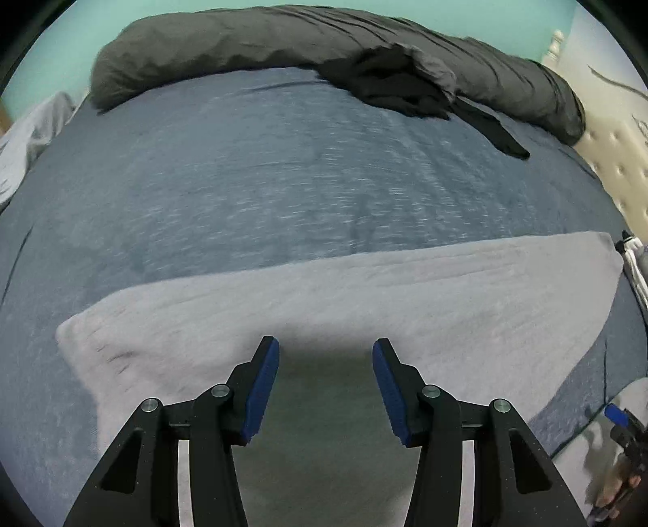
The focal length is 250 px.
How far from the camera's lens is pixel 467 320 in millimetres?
170

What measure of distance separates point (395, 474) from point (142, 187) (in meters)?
0.36

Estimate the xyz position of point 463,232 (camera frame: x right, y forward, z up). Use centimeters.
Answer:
(15.0, 24.2, 4.8)

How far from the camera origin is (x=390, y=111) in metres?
0.37

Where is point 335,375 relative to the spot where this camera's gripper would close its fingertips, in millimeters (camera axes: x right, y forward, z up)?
(6, 11, -24)

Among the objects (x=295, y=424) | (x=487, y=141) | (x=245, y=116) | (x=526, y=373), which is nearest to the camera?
(x=295, y=424)

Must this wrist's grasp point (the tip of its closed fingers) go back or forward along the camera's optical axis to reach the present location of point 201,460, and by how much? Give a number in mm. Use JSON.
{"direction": "back", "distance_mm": 88}

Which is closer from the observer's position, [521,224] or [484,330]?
[484,330]

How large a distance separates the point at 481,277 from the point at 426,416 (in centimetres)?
17.1

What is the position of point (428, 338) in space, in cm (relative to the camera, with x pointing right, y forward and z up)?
(7.1, 16.0, -4.2)

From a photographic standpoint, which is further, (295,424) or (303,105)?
(303,105)

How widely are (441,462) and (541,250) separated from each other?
0.32 meters

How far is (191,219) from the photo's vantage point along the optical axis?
0.685ft

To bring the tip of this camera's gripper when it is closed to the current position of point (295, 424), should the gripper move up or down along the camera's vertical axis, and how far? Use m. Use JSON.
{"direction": "down", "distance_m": 0.050}

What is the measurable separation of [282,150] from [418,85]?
1.166ft

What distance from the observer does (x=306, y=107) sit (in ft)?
1.11

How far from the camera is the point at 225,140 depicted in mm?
276

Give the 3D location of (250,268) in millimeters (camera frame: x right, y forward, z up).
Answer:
(-59, 190, 6)

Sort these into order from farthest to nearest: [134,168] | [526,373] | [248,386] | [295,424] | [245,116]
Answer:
[245,116] > [134,168] > [526,373] > [295,424] > [248,386]

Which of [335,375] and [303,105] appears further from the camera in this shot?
[303,105]

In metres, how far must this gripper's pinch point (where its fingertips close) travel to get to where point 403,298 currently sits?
0.07

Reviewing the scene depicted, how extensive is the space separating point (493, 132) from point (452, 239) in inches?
16.57

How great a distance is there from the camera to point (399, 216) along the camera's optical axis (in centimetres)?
23.9

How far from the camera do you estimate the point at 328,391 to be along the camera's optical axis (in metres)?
0.14

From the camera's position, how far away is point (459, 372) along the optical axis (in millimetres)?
153

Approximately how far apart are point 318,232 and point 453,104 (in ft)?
1.78

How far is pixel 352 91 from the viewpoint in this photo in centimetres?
38.0
